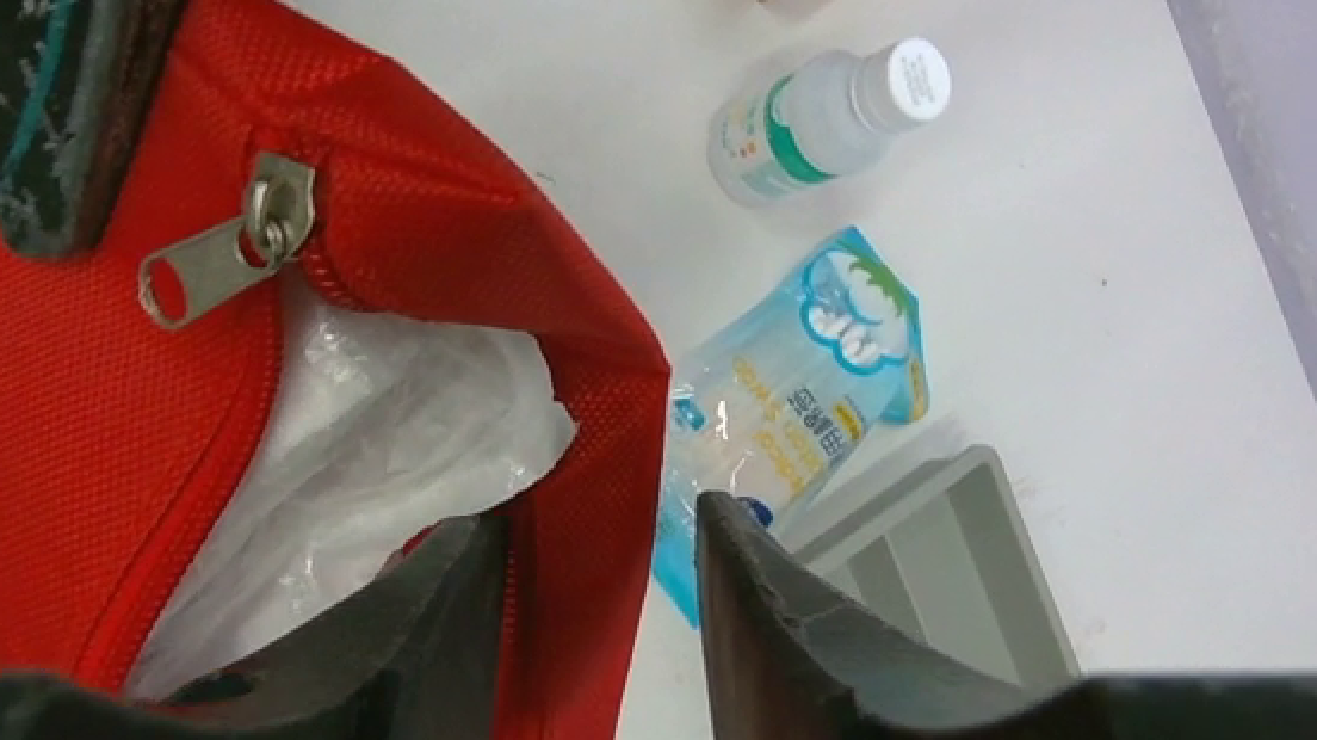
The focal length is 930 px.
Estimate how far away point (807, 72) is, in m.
0.338
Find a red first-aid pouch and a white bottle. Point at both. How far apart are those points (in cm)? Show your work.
Red first-aid pouch: at (70, 442), depth ~ 11.1 cm
White bottle: at (829, 120), depth ~ 33.1 cm
Offset across the image ~ 17.7 cm
Depth offset = 33.1 - 11.1 = 22.0 cm
Distance = sqrt(offset across the image**2 + depth offset**2) = sqrt(17.7**2 + 22.0**2) = 28.2 cm
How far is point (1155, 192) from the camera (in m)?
0.511
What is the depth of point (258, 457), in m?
0.107
